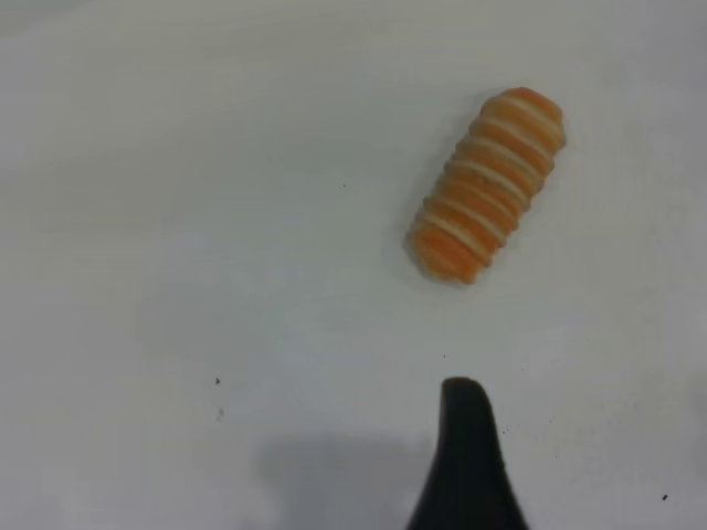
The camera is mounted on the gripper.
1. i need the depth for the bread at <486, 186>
Around 44.3 centimetres
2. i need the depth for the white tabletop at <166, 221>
Around 48.6 centimetres
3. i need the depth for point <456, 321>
Around 46.1 centimetres
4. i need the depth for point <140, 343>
Around 46.4 centimetres
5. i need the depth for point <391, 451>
Around 44.0 centimetres
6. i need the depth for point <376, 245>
Around 47.8 centimetres
